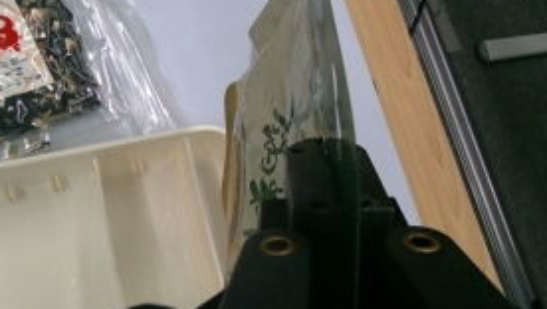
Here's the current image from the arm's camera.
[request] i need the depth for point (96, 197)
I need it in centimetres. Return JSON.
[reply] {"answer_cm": 28.1}
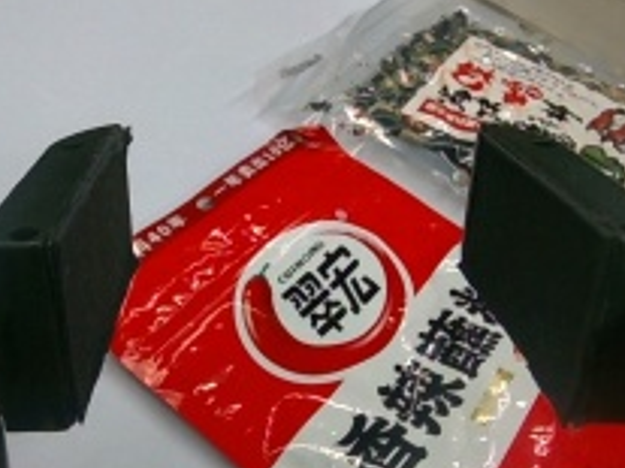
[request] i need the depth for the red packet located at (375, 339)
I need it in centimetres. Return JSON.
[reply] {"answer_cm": 26.0}
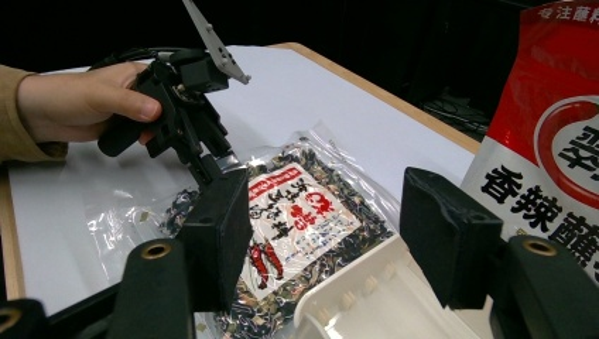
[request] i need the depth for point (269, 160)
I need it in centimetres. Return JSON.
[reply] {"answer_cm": 36.8}
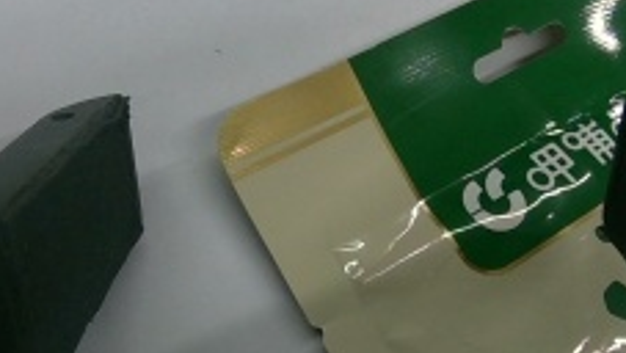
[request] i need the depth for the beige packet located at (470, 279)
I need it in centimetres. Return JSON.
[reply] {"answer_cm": 10.6}
